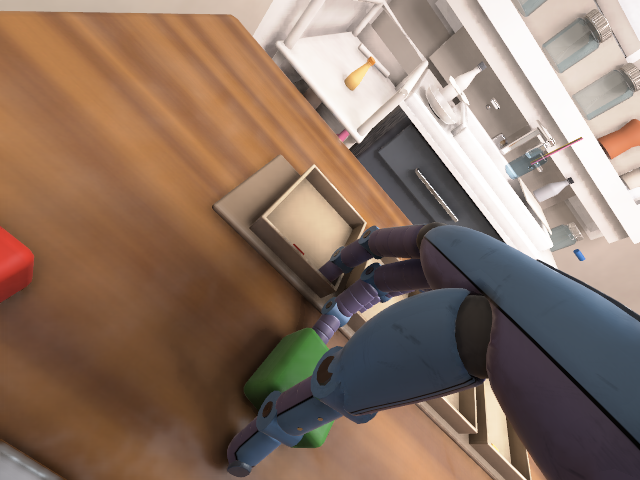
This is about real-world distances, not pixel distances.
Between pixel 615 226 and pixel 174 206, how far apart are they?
204.1 centimetres

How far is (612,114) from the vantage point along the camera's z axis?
1348mm

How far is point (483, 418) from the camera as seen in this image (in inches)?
10.61

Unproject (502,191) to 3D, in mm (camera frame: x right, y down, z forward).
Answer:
(664, -176, 1070)

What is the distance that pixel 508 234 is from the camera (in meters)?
1.086

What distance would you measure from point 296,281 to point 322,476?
0.116 m

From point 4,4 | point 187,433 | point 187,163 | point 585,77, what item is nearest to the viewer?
point 187,433

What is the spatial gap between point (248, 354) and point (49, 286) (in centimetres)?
9.9

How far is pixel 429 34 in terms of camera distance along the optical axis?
57.05 inches

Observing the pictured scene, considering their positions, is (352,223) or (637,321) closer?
(637,321)

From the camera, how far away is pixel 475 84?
57.71 inches

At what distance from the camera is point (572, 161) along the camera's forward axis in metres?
1.389

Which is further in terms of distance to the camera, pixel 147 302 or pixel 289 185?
pixel 289 185

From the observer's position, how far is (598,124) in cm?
138.5

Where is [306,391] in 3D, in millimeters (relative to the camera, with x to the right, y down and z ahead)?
(-5, 60, 116)

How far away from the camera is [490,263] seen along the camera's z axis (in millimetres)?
87

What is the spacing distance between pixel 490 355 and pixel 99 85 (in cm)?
24.5

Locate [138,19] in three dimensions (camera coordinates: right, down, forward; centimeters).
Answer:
(-14.3, -17.3, 23.1)

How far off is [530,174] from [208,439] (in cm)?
194.7

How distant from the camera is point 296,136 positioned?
0.308m

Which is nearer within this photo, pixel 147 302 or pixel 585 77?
pixel 147 302

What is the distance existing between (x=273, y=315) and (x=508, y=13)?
61.11 inches

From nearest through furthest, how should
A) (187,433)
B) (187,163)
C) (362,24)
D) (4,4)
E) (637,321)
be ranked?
(637,321) < (187,433) < (187,163) < (4,4) < (362,24)
